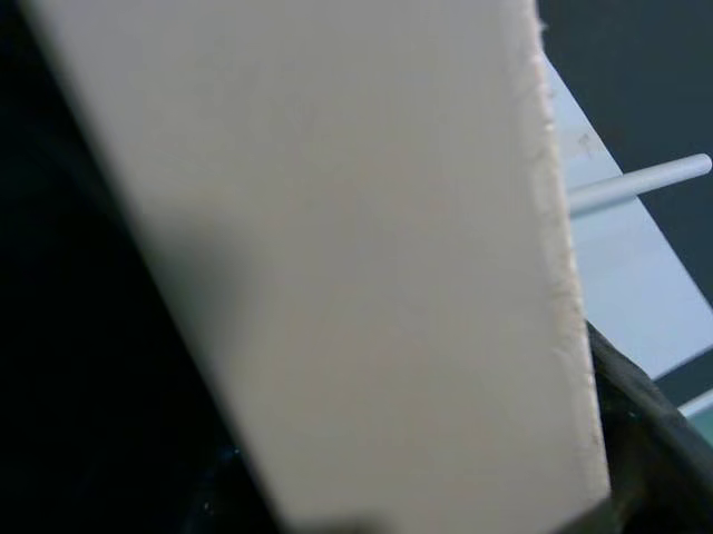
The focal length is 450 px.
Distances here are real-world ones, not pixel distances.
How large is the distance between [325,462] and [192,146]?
4.6 centimetres

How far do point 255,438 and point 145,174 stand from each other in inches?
1.54

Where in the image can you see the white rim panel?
(357,256)

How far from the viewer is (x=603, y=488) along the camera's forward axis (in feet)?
0.199

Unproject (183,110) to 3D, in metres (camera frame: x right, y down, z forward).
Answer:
(-0.023, -0.019, 0.059)

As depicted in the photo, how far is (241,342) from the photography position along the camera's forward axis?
0.216 feet

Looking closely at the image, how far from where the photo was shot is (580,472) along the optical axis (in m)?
0.060

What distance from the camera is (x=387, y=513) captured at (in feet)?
0.203

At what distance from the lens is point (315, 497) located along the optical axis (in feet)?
0.201

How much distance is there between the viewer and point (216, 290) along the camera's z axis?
65 millimetres

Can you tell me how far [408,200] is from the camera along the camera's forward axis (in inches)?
2.36

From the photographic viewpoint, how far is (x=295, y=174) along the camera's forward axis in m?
0.061

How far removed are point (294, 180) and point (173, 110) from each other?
18mm

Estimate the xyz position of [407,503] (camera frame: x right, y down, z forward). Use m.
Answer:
(0.007, 0.033, 0.062)

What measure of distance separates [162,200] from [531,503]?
0.066 meters
